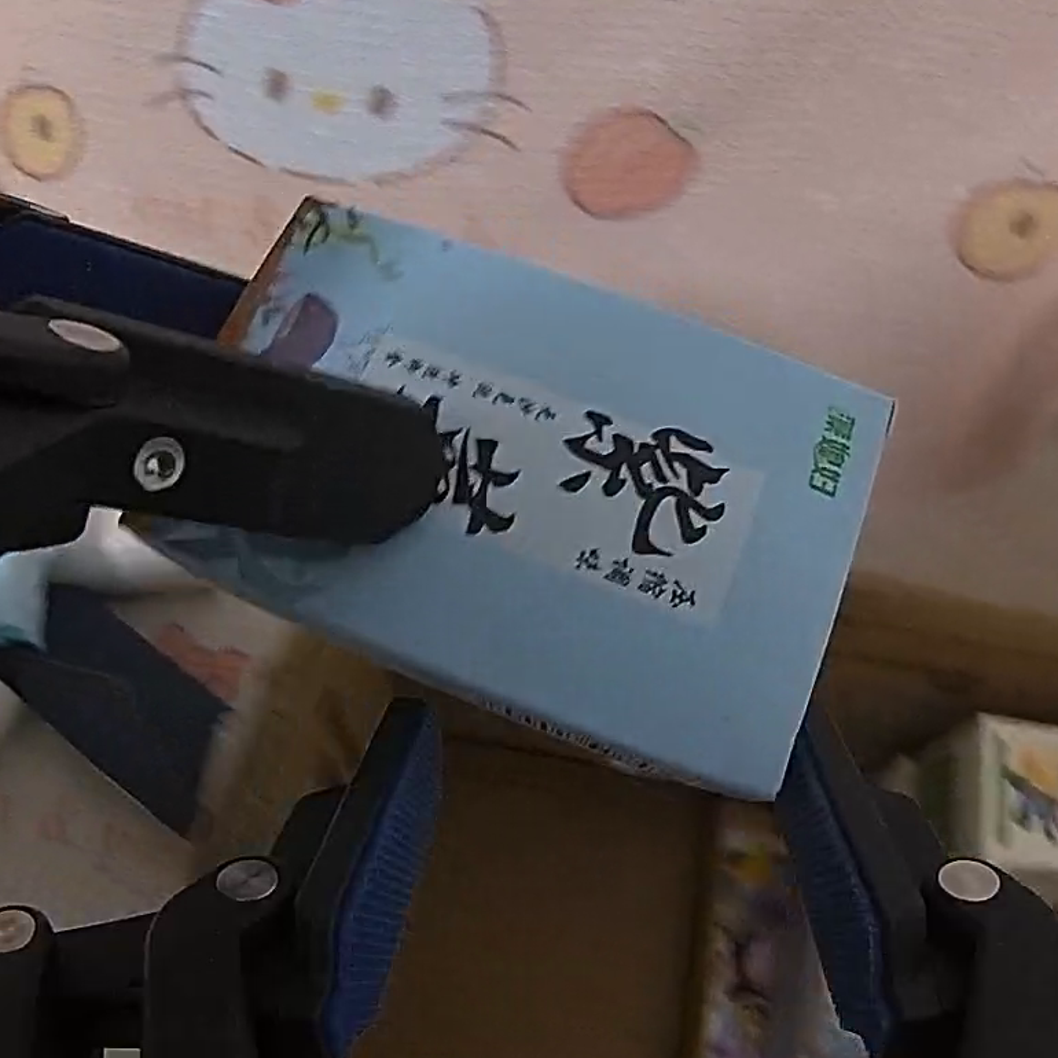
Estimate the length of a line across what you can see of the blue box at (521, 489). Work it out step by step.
Physical span: about 5.7 cm
Endpoints: (444, 688), (600, 291)
Span in pixels = sqrt((600 - 444)^2 + (688 - 291)^2) = 427 px
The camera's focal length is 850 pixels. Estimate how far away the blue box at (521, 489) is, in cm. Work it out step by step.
Depth = focal length * physical span / span in pixels = 850 * 5.7 / 427 = 11.3 cm
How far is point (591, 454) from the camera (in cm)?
10.9
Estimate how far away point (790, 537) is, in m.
0.108
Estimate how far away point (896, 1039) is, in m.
0.061
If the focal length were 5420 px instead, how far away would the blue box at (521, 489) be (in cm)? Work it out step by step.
Depth = focal length * physical span / span in pixels = 5420 * 5.7 / 427 = 72.4 cm
